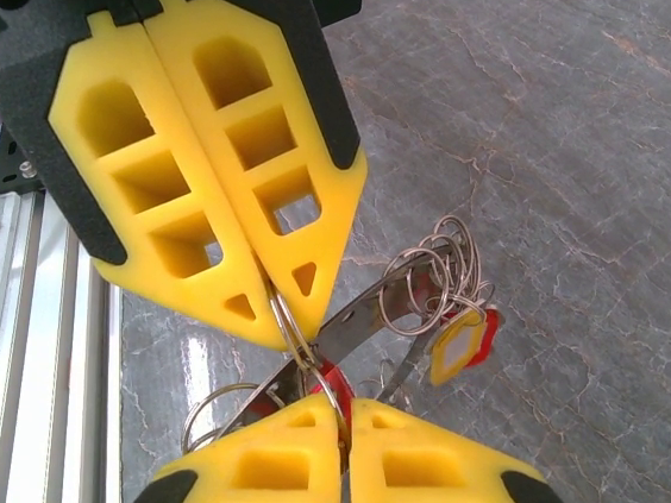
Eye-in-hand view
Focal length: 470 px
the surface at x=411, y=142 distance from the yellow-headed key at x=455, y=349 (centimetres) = 20.4
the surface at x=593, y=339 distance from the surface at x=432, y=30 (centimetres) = 28.1
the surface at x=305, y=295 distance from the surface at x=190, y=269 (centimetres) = 2.2
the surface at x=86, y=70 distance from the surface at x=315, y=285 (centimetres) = 5.2
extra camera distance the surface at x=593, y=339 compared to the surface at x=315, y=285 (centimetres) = 14.5
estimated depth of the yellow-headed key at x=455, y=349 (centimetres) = 15.1
